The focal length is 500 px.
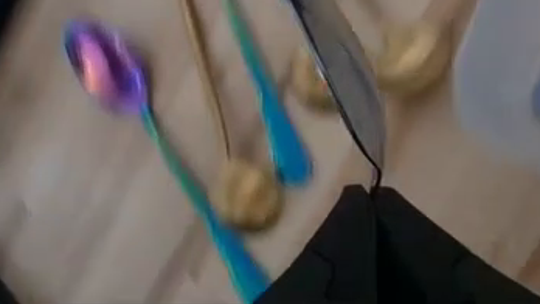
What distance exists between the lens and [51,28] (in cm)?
35.0

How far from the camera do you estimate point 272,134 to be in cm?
25.5

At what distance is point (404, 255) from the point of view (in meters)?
0.07

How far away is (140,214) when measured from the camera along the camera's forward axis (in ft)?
0.97

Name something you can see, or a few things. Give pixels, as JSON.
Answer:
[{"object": "silver spoon", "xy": [328, 47]}]

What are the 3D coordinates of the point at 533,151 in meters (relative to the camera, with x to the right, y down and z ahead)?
(0.106, 0.000, 0.192)

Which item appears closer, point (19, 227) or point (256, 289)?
point (256, 289)

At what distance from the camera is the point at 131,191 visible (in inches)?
11.88

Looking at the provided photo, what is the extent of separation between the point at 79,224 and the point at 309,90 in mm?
170

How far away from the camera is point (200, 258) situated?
27.3cm

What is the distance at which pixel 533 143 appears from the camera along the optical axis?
192mm

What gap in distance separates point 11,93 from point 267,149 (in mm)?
210

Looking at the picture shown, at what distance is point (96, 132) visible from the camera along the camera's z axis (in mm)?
320

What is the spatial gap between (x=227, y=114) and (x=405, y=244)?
0.667ft

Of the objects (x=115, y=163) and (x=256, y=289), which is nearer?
(x=256, y=289)

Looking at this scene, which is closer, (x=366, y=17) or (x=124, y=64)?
(x=366, y=17)

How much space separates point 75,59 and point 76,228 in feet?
0.33

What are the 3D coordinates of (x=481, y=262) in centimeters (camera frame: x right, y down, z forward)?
(3.0, 1.6, 6.9)
